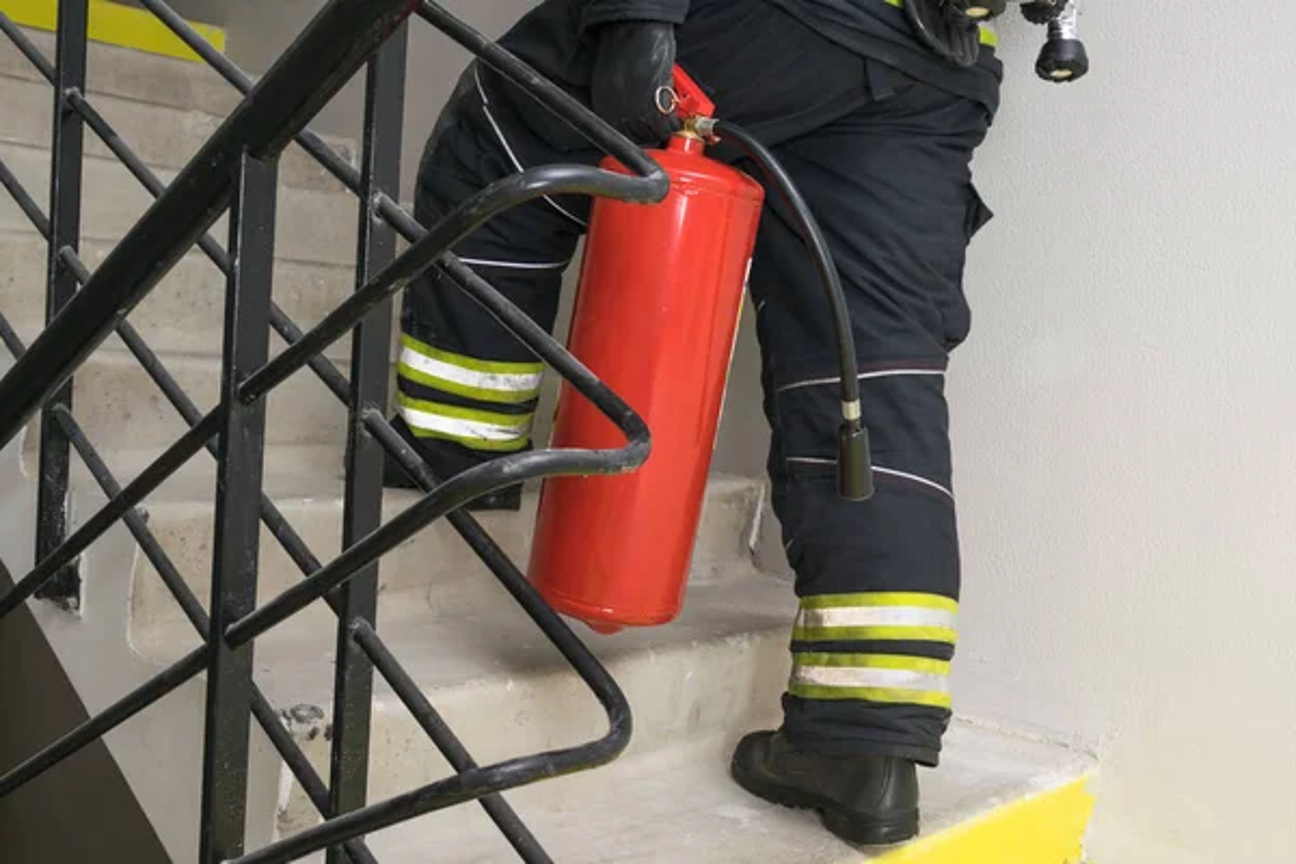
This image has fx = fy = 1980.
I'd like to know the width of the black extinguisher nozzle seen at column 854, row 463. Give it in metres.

0.03 metres.

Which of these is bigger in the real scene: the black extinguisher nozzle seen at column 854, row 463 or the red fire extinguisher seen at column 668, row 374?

The red fire extinguisher.

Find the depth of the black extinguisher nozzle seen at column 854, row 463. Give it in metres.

1.99 metres.

